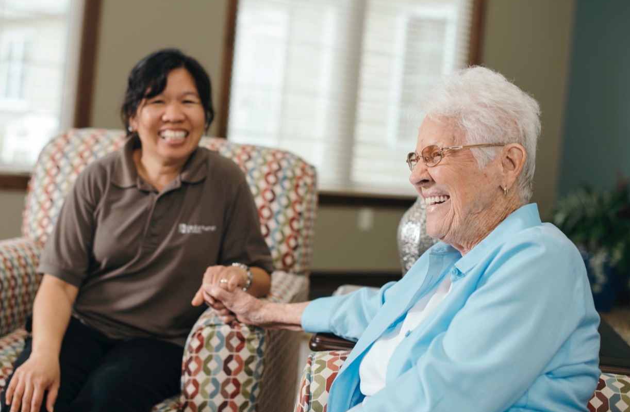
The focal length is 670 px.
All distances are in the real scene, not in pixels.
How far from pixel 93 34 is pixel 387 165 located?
2070mm

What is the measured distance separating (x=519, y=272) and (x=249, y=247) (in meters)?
0.94

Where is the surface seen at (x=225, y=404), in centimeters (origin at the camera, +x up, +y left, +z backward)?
(-44, 20, -146)

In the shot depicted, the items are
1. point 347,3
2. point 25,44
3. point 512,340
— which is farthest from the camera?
point 347,3

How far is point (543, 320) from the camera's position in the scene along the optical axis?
936 mm

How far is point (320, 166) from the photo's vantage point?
14.3ft

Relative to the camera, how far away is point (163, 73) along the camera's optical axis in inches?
69.5

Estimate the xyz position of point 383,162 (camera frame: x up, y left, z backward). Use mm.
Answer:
(297, -463, -4537)

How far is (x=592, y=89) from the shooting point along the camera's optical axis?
4989 mm

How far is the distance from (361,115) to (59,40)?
1.92 m

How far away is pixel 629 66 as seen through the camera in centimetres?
481

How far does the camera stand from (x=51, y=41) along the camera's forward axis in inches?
136

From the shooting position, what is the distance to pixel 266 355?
154 cm

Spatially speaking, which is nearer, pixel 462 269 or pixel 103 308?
pixel 462 269

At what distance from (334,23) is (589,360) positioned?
11.7 ft

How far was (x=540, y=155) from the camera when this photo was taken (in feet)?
16.7

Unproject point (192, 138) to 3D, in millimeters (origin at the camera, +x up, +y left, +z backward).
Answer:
(182, 332, -1806)

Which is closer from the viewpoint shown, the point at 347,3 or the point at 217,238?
the point at 217,238

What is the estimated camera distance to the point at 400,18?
4.47 meters

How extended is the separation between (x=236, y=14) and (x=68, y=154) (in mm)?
1966

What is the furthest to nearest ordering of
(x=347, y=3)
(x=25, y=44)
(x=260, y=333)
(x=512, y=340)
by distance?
(x=347, y=3) → (x=25, y=44) → (x=260, y=333) → (x=512, y=340)

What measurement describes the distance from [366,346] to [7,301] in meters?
1.12

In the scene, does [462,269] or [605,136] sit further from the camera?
[605,136]
